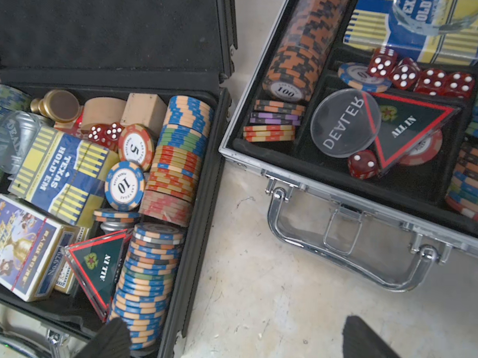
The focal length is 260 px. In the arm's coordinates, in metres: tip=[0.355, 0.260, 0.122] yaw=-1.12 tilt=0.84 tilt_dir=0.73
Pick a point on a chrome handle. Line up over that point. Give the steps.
Chrome handle: pixel (50, 356)
Where the gripper would land: (282, 292)
Offset right in the image ≈ -0.200 m
Offset up in the image ≈ -0.053 m
Image right, in the arm's axes = (cos(yaw), sin(yaw)) = (cos(-1.12), sin(-1.12)) = (0.436, -0.900)
Image up, in the arm's axes = (-sin(yaw), cos(yaw)) = (0.900, 0.436)
Move = offset right * image right + offset up * image up = -0.200 * (0.436, -0.900) + (-0.053) * (0.900, 0.436) = (-0.135, 0.157) m
Goal = tip + move = (0.355, 0.260) + (-0.135, 0.157) = (0.220, 0.417) m
Length of the move = sqrt((-0.135)^2 + 0.157^2) = 0.207 m
Lined up before moving (within 0.02 m)? 0.207 >= 0.02, so no
